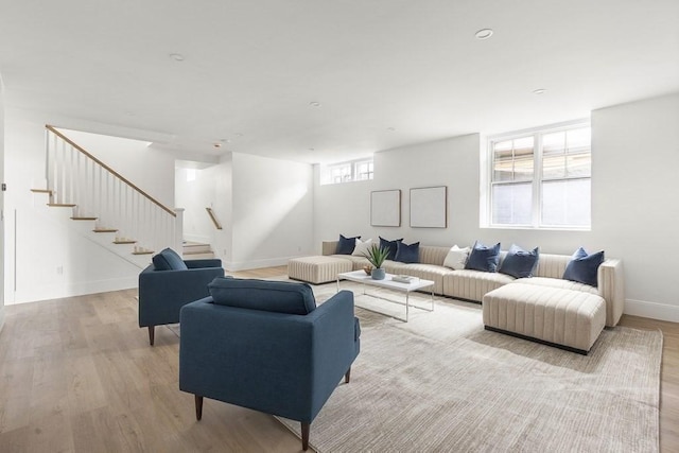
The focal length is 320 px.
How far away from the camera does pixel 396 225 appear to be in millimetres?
6633

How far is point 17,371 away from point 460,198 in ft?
19.2

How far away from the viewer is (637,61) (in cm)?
290

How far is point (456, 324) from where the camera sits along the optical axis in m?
3.61

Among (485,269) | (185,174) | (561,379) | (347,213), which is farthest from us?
(185,174)

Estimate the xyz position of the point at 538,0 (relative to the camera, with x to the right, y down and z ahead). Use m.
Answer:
(1.32, -1.50, 2.11)

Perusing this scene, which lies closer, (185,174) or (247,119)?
(247,119)

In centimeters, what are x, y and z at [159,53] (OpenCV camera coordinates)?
(-160, -153, 282)

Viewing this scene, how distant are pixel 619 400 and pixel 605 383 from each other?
232 millimetres

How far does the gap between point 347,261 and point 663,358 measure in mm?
4173

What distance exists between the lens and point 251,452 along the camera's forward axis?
1649 mm

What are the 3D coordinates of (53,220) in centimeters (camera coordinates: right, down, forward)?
(-431, -10, 479)

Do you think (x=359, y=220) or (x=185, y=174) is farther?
(x=185, y=174)

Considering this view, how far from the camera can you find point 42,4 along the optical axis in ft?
7.14

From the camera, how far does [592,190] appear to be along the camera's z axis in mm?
4258

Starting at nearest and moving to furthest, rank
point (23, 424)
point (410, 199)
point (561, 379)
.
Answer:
point (23, 424) < point (561, 379) < point (410, 199)

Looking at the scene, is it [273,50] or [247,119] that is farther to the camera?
[247,119]

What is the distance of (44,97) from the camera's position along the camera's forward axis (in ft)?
12.7

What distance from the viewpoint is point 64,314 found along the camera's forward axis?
396 cm

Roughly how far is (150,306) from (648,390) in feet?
13.3

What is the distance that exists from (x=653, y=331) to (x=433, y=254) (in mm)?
2853

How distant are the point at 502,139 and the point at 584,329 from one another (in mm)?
3516

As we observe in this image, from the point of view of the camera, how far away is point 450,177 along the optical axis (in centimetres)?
574
